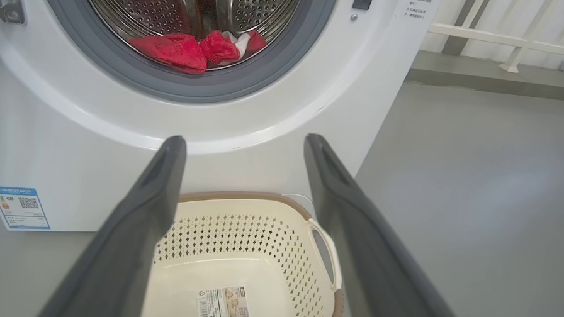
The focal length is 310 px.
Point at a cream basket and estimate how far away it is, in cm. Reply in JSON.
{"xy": [236, 244], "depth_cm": 56.0}
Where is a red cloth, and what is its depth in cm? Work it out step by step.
Position in the image: (219, 49)
Endpoints: (206, 36), (229, 61)
Size in pixels = sqrt((229 - 206)^2 + (61 - 36)^2) = 34 px
Physical size ≈ 5.2 cm
Depth = focal length * physical size / size in pixels = 310 * 5.2 / 34 = 47.4 cm
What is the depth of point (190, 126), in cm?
45.1
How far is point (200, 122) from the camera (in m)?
0.450
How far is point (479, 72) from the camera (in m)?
1.387
